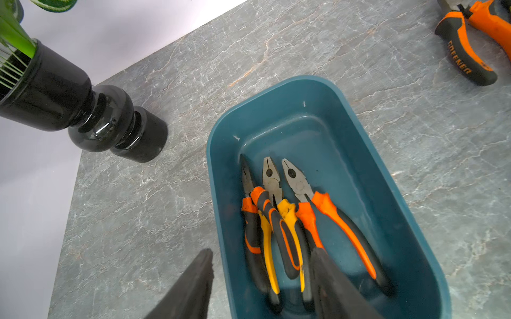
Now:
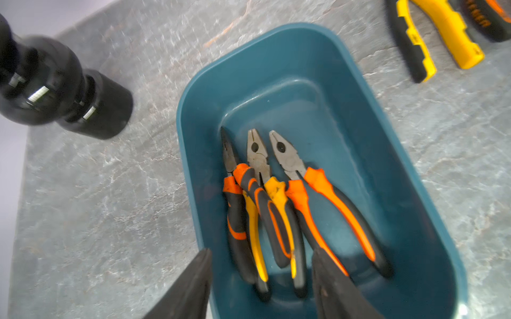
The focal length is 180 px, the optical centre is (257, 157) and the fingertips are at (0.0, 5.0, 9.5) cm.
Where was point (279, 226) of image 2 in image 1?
[290, 242]
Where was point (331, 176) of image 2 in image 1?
[336, 200]
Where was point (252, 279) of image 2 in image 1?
[265, 289]
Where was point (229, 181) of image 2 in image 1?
[247, 201]
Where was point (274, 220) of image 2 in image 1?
[285, 237]
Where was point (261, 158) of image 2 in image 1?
[274, 182]
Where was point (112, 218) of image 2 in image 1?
[144, 231]
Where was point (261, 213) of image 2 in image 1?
[274, 231]
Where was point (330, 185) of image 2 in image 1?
[334, 208]
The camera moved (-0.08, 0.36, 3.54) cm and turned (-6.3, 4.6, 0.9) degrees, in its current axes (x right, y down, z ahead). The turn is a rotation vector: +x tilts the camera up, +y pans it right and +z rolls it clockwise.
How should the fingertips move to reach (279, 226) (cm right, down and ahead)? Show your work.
In image 1: (290, 242)
Lens distortion: small
With the camera's turn undone = (290, 242) rotated by (6.3, -4.6, -0.9) degrees = (275, 218)
Shift in y = 218 - 226 = -8 px, too small to triangulate
Estimated depth: about 16.2 cm
Right of the camera: about 2.0 cm
Down from the camera: about 5.9 cm
From the fingertips = (right, down, depth) - fingertips = (2.0, 5.9, 16.2) - (0.0, 5.0, 9.5) = (2.0, 0.9, 6.7) cm
If I closed now, would that point be between the fingertips? no
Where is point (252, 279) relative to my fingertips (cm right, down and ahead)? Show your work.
In image 1: (265, 289)
Lens distortion: small
With the camera's turn undone = (265, 289) rotated by (6.3, -4.6, -0.9) degrees = (252, 261)
Shift in y = 261 - 279 = -18 px
Pixels from centre = 261 - 157 = 104 px
Depth = (focal length * move down - pixels from centre * move ahead) / shift = (180 * 0.36 - 104 * 3.54) / (-18) = (64.8 - 368.16) / (-18) = -303.36 / (-18) = 16.9 cm
Right of the camera: about -0.5 cm
Down from the camera: about 10.8 cm
From the fingertips = (right, down, depth) - fingertips = (-0.5, 10.8, 16.9) - (0.0, 5.0, 9.5) = (-0.5, 5.8, 7.4) cm
If I closed now, would that point be between the fingertips? no
